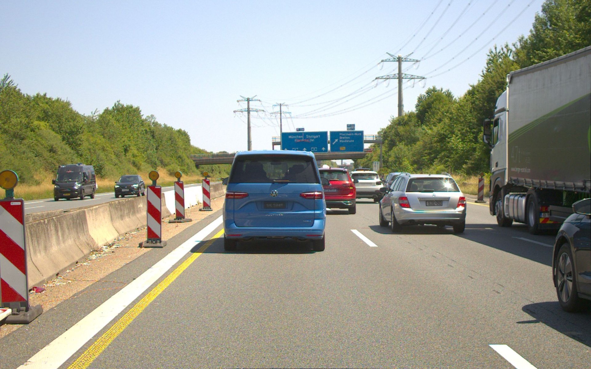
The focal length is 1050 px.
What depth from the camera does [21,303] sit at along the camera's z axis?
10547 millimetres

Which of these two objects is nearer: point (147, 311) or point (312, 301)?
point (147, 311)

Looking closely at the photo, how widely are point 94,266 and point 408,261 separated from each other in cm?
508

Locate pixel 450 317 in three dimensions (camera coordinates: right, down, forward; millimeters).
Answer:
(1616, 1397, 10840)

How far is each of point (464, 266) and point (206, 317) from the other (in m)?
6.84

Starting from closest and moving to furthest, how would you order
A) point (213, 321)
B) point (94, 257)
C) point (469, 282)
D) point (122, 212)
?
point (213, 321), point (469, 282), point (94, 257), point (122, 212)

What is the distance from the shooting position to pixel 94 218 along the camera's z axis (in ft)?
64.3

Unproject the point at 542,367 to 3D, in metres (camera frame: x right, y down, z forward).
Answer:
(1.94, 1.45, 8.22)

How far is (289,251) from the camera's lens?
19.4m

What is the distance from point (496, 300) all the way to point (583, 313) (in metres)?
1.68

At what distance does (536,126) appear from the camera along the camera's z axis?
82.9ft

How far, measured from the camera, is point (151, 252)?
19003 mm

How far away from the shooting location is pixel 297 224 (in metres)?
18.8

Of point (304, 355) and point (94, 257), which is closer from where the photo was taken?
point (304, 355)

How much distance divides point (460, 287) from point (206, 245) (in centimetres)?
820

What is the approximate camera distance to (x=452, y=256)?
18579mm

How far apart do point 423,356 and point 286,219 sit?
33.5ft

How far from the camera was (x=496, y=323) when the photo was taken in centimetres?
1038

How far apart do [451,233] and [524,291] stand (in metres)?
12.4

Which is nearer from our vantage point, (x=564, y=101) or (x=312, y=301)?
(x=312, y=301)

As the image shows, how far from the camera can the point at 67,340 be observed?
9.35 metres

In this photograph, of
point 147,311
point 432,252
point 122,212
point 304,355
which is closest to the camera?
point 304,355

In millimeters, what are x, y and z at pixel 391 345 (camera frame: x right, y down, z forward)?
(845, 1417, 9102)
